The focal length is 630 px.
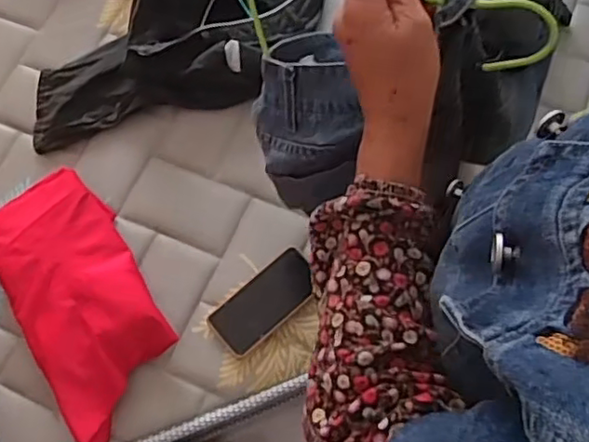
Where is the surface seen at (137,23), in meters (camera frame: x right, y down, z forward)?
(-0.237, -0.298, 0.936)

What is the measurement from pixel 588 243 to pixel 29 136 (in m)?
0.925

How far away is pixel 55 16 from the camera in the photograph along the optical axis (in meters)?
1.030

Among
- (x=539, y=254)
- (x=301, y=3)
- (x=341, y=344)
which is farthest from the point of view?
(x=301, y=3)

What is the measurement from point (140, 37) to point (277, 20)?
21.2 centimetres

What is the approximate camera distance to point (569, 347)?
0.183 meters

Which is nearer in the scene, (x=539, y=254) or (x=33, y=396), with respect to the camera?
(x=539, y=254)

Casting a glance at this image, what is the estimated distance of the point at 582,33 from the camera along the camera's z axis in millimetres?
1006

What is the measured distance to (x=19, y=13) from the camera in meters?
1.033

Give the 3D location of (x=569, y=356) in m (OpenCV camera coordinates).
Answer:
(0.080, 0.039, 0.182)

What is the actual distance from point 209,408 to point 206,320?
114mm

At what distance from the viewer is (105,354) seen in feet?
2.708

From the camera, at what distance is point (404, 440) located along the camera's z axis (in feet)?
0.968

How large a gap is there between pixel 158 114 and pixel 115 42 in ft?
0.477

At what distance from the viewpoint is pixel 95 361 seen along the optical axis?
822 mm

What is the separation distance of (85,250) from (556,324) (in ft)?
2.503

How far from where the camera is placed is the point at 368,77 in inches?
15.01

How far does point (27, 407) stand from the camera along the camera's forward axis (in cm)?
87.1

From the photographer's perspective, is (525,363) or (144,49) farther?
(144,49)

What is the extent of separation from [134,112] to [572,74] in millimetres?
695

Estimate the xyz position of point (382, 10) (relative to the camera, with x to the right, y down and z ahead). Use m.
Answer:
(0.053, -0.126, 0.368)

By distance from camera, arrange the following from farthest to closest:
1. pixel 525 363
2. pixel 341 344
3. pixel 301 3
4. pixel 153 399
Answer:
pixel 301 3
pixel 153 399
pixel 341 344
pixel 525 363
